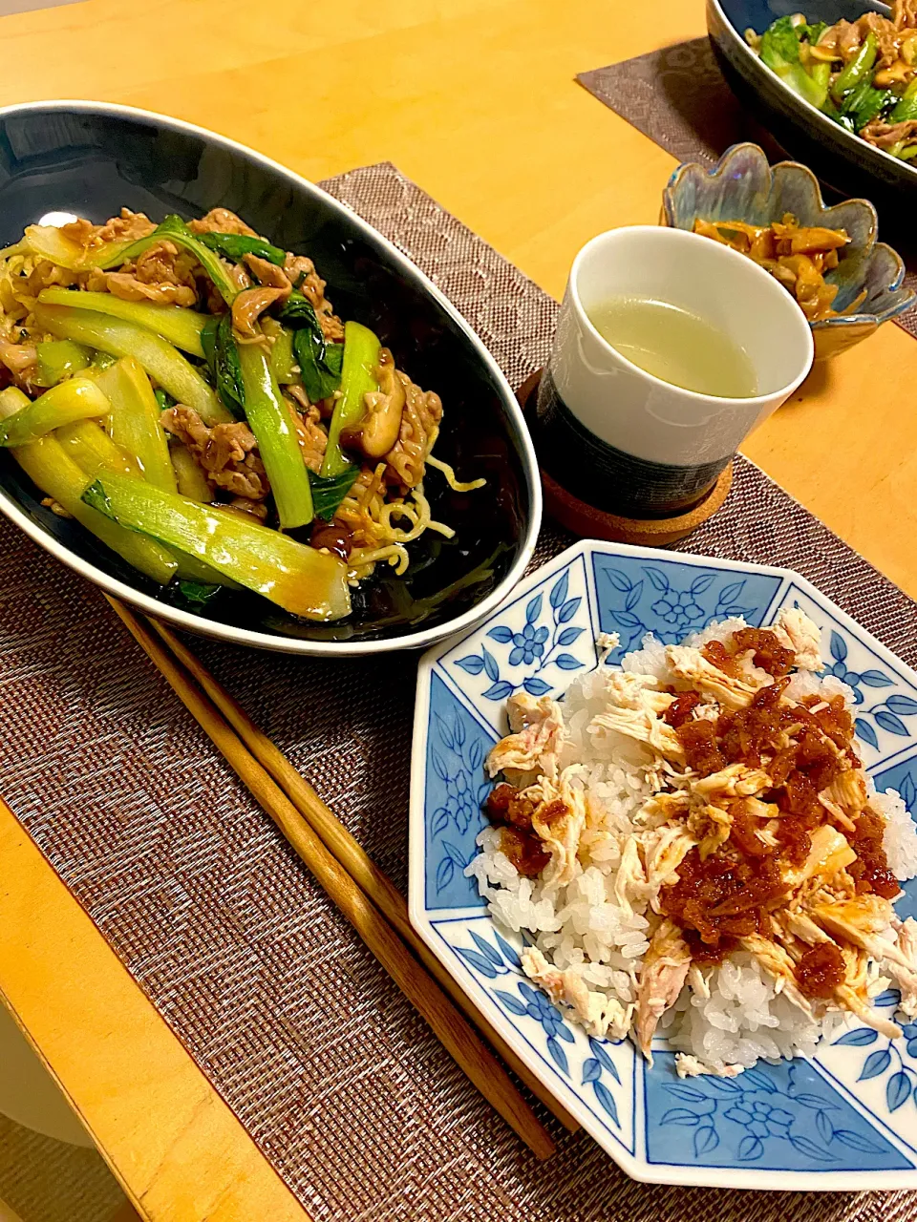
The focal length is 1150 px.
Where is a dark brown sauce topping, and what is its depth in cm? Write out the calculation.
Location: (796, 790)
Endpoints: (774, 636), (811, 995)
Size in pixels = sqrt((811 - 774)^2 + (995 - 636)^2) = 361 px
True size ≈ 9.7 cm
Distance = focal length * true size / size in pixels = 1150 * 9.7 / 361 = 30.9 cm
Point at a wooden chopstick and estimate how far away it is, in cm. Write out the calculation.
Location: (350, 902)
Endpoints: (115, 599), (550, 1151)
Size in pixels = sqrt((550 - 115)^2 + (1151 - 599)^2) = 703 px
True size ≈ 18.1 cm
Distance = focal length * true size / size in pixels = 1150 * 18.1 / 703 = 29.6 cm
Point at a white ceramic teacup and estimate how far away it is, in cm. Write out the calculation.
Location: (646, 410)
Endpoints: (585, 498), (732, 249)
Size in pixels = sqrt((732 - 585)^2 + (498 - 249)^2) = 289 px
True size ≈ 8.9 cm
Distance = focal length * true size / size in pixels = 1150 * 8.9 / 289 = 35.4 cm
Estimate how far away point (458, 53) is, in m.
0.530
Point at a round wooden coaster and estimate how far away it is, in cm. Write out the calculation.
Location: (616, 523)
Endpoints: (541, 470), (690, 533)
Size in pixels = sqrt((690 - 541)^2 + (533 - 470)^2) = 162 px
True size ≈ 5.2 cm
Distance = focal length * true size / size in pixels = 1150 * 5.2 / 162 = 36.9 cm
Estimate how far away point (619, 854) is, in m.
0.306
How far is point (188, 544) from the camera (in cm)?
31.1
